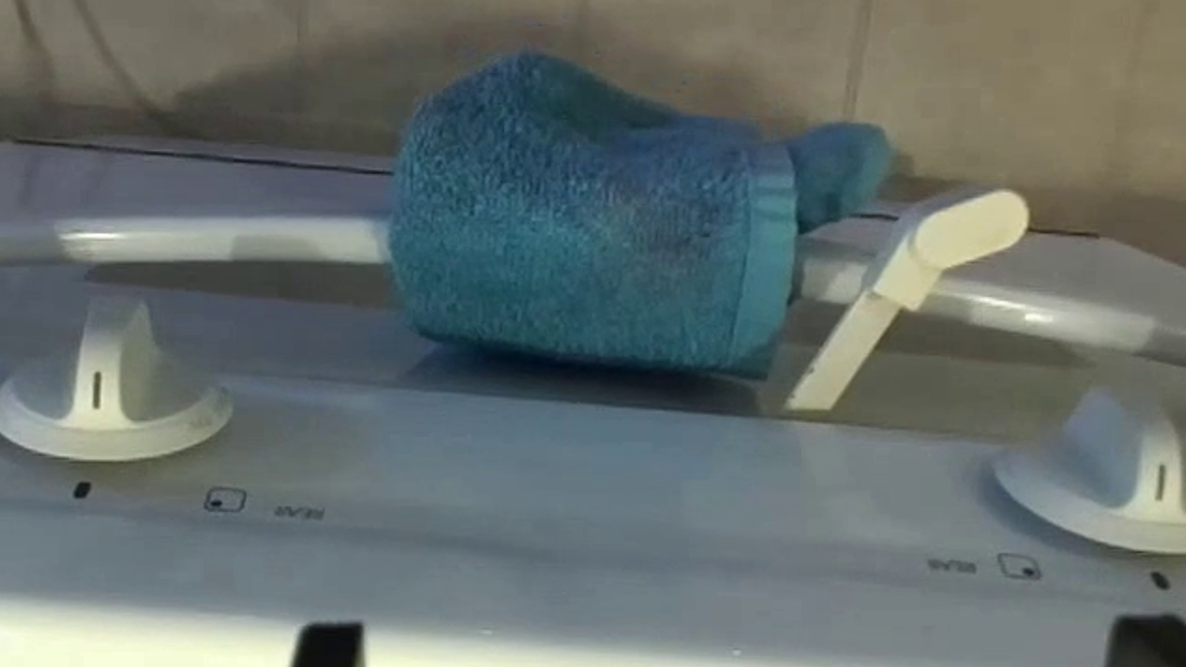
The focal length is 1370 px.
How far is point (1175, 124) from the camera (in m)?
1.135
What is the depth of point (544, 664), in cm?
28.6
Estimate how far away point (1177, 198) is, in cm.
115.3
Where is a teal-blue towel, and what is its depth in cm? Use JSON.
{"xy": [600, 213], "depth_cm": 38.8}
